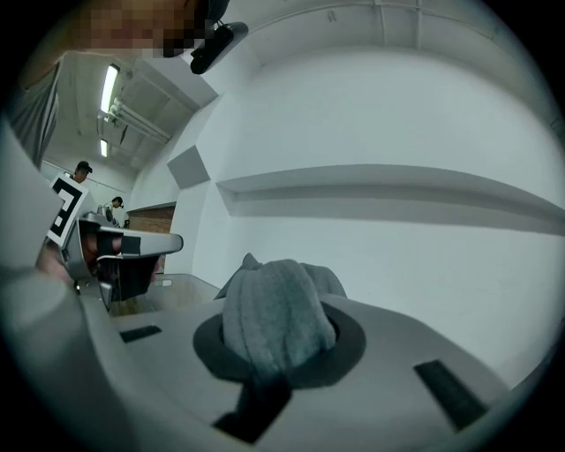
**Depth-wise, which is further back, the point at (380, 118) or the point at (218, 121)?**
The point at (218, 121)

**Any idea how far the point at (304, 149) is from the point at (274, 176)?**
158 mm

**Find which of the point at (315, 154) and the point at (233, 207) lies farther from the camera.**
The point at (233, 207)

